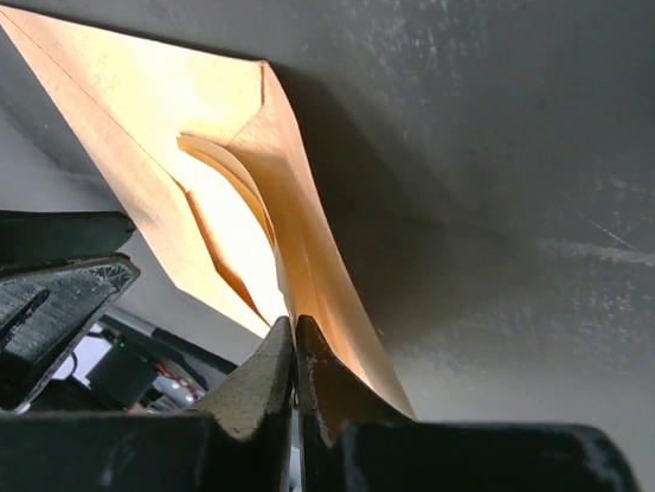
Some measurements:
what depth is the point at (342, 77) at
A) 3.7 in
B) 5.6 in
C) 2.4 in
A
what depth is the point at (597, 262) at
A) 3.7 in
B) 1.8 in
A
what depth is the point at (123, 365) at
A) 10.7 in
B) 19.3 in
B
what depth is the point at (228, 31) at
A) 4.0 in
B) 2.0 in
A
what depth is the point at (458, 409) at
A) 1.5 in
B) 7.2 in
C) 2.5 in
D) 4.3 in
B
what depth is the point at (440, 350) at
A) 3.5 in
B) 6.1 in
B
